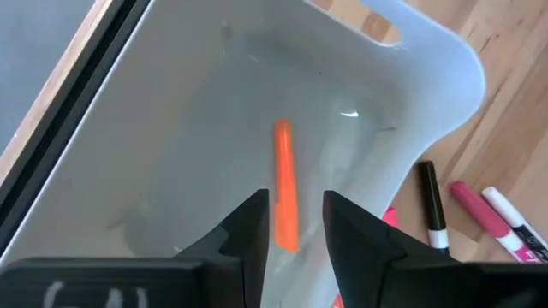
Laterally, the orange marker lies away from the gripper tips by 0.4 cm to the left.
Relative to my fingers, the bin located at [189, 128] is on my left.
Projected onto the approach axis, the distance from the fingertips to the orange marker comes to 6.1 cm.
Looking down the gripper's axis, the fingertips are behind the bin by 7.7 cm.
